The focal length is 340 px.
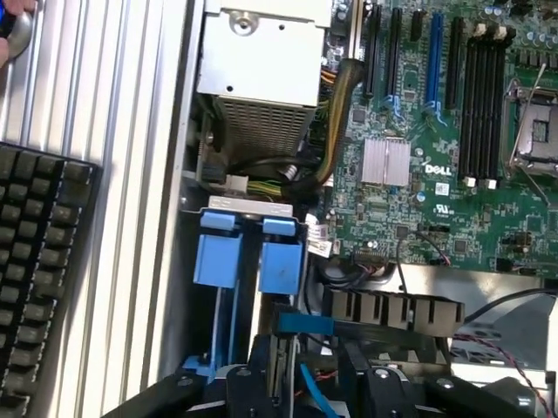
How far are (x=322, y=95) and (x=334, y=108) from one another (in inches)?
2.38

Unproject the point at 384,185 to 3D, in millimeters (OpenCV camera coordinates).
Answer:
(99, -26, 322)

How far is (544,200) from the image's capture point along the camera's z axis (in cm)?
28.2

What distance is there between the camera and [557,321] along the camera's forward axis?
24.4 cm

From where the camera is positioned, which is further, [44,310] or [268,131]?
[44,310]

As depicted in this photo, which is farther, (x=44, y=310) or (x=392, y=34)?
(x=392, y=34)

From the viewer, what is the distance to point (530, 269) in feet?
1.06

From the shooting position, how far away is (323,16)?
0.582 ft

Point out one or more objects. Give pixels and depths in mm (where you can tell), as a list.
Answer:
- black keyboard (43, 261): 291 mm
- disk (305, 325)

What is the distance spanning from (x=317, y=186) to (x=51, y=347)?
27.8 centimetres

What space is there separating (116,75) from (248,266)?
25.9cm

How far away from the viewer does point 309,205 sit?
266 mm

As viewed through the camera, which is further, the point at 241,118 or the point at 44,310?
the point at 44,310

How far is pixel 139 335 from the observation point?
330mm

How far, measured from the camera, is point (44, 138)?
12.92 inches

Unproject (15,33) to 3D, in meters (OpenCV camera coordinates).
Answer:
(-0.244, -0.167, 0.315)

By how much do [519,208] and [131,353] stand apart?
0.40 m

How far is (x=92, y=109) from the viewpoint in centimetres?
33.4
